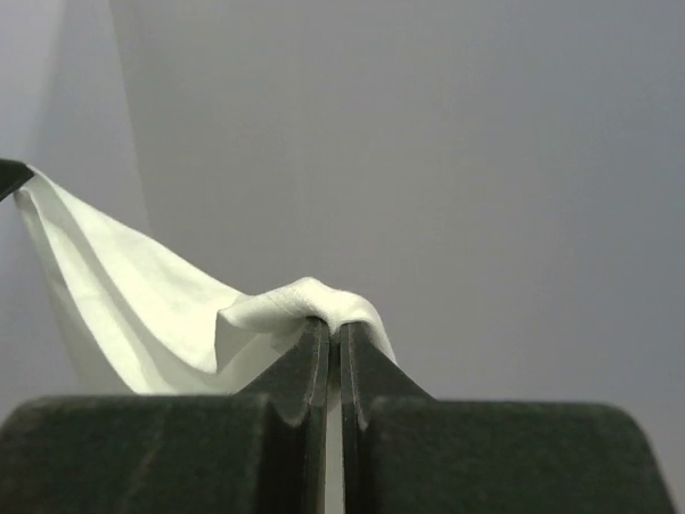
what depth is the spot at pixel 335,228 at
The camera is 57.1 cm from the spot at pixel 335,228.
If you measured from the camera, would the spot at pixel 104,33 or the spot at pixel 98,282 be closer?
Looks like the spot at pixel 98,282.
If I drew a straight line from the spot at pixel 242,277 to the spot at pixel 144,242, how long would it be?
About 40.8 cm apart.
